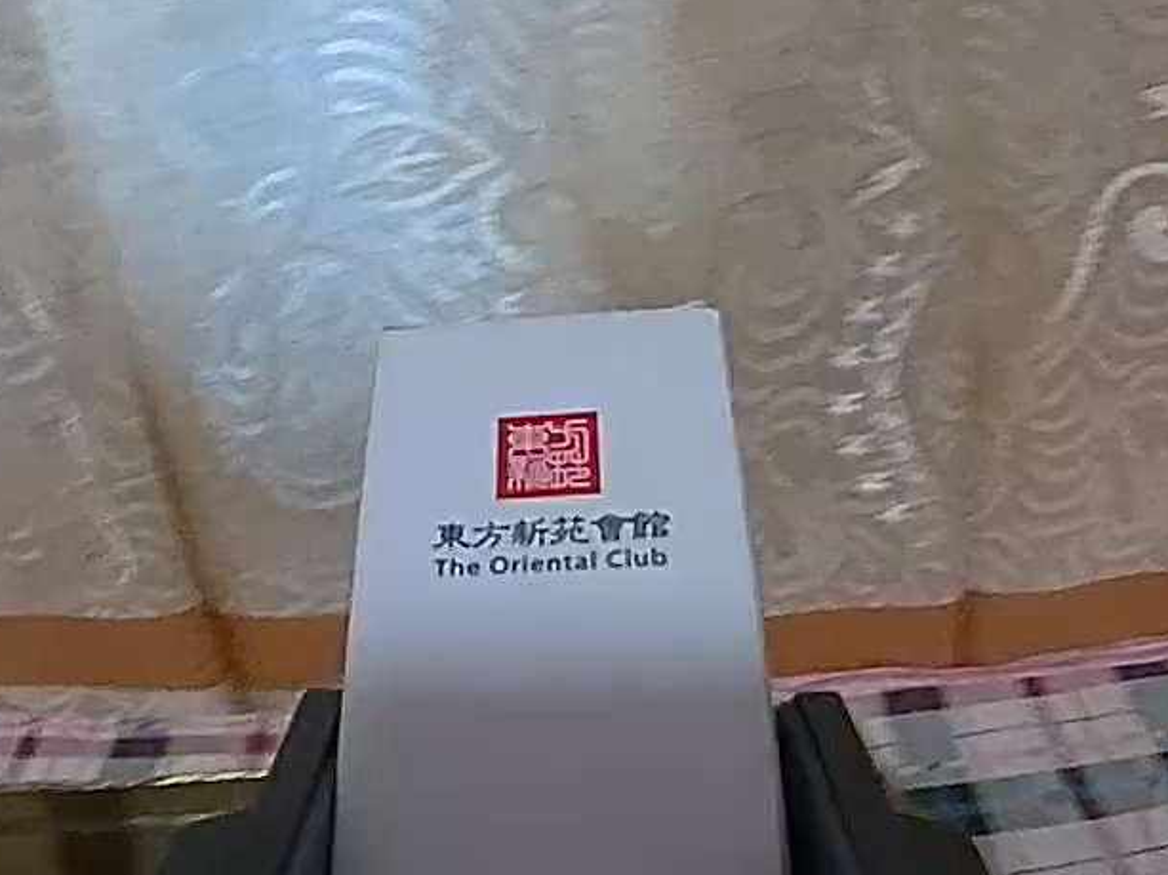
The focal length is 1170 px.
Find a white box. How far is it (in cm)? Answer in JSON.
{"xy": [555, 719], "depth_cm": 10.5}
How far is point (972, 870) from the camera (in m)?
0.085
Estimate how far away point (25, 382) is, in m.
0.339
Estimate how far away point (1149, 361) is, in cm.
33.5
